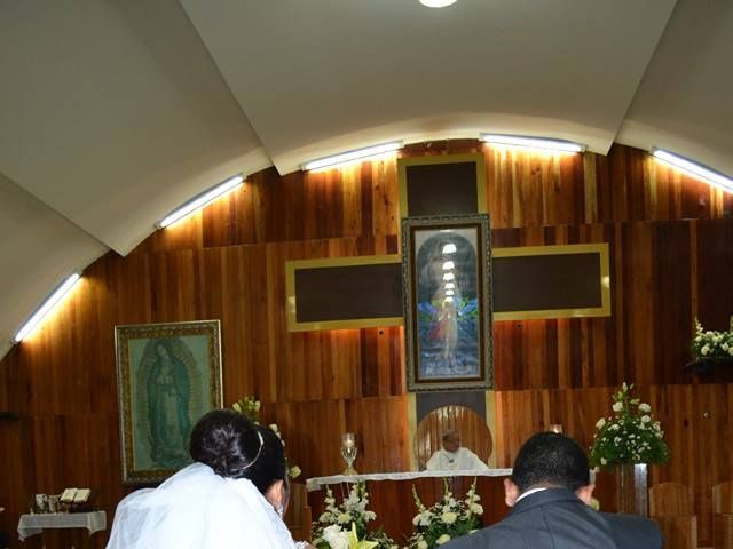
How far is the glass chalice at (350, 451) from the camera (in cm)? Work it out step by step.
Opposite edges: (349, 432), (349, 475)
True size ≈ 39.6 cm
Size in the image = 475 - 432 = 43 px
Focal length ≈ 880 px
Depth = focal length * true size / size in the image = 880 * 39.6 / 43 = 810.4 cm
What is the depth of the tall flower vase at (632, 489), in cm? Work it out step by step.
Opposite edges: (633, 464), (633, 514)
True size ≈ 36.8 cm
Size in the image = 514 - 464 = 50 px
Depth = focal length * true size / size in the image = 880 * 36.8 / 50 = 647.7 cm
